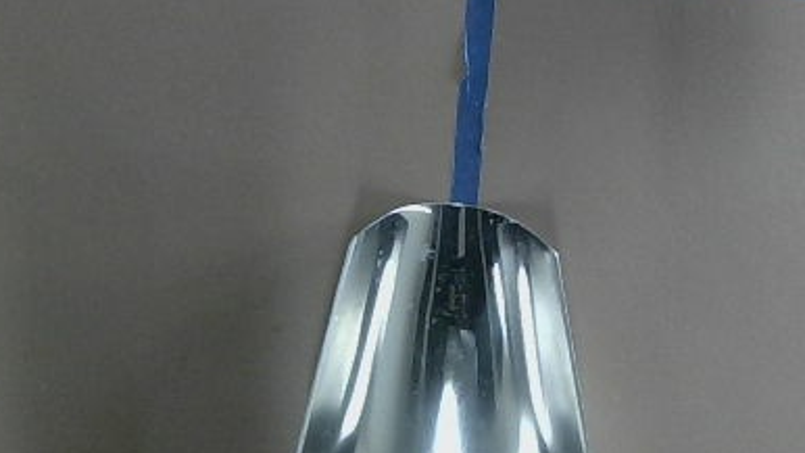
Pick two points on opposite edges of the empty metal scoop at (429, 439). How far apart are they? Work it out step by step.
Real size ≈ 9.5 cm
Edges: (301, 439), (584, 439)
Apparent size = 584 − 301 = 283 px
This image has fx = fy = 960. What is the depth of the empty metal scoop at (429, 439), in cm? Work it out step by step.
Depth = focal length × real size ÷ apparent size = 960 × 9.5 ÷ 283 = 32.2 cm
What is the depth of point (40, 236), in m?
0.333
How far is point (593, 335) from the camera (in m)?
0.350
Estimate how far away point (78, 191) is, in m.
0.333
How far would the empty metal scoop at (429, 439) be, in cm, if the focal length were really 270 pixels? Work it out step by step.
Depth = focal length × real size ÷ apparent size = 270 × 9.5 ÷ 283 = 9.1 cm
